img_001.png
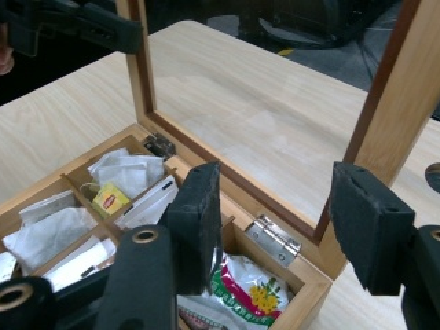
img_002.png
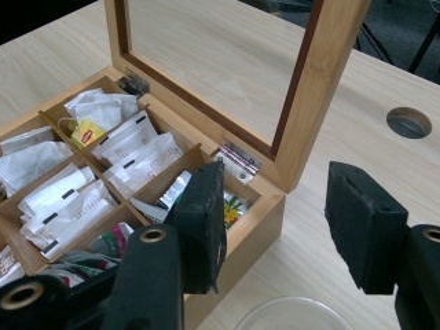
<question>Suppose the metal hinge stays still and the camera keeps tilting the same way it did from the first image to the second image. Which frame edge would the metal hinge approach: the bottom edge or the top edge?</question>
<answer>the top edge</answer>
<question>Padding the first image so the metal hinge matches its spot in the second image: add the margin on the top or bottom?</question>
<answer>bottom</answer>
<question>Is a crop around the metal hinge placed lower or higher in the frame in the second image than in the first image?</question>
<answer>higher</answer>
